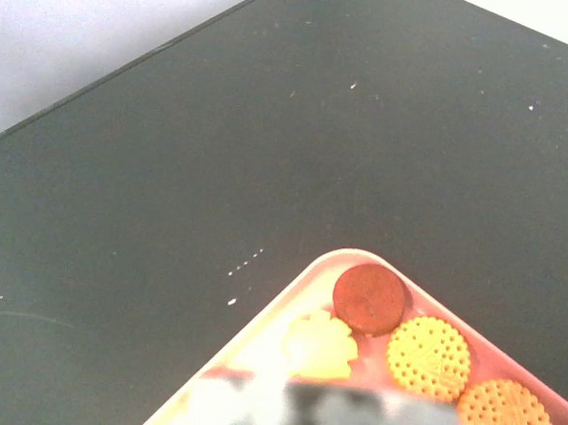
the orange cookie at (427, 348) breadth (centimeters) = 4.6
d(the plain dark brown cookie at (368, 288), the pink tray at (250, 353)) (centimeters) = 8.2
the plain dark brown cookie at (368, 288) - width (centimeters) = 4.4
